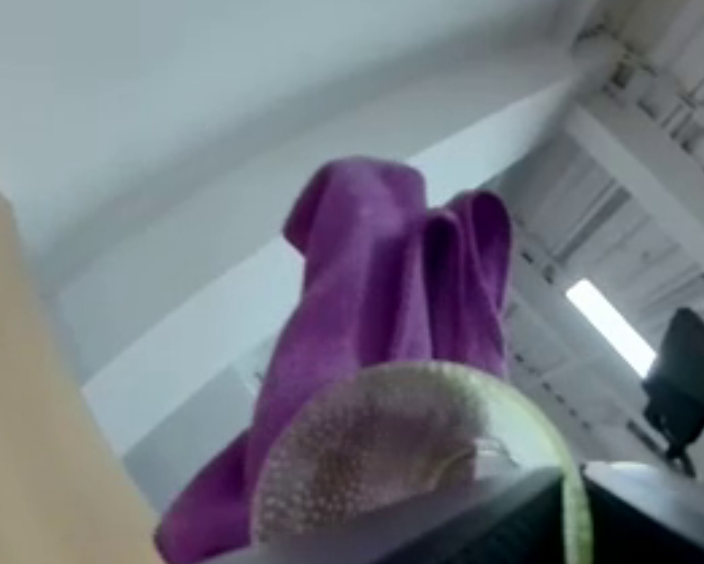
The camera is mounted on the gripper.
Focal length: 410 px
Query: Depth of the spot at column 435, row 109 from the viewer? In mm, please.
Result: 1183 mm.
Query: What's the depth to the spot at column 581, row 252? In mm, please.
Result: 2394 mm.
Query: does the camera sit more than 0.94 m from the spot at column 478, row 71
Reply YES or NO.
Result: YES.
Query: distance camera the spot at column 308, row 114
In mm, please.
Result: 1116 mm.
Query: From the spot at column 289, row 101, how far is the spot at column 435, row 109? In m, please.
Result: 0.433 m.
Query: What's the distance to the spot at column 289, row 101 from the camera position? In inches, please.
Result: 41.0 in.
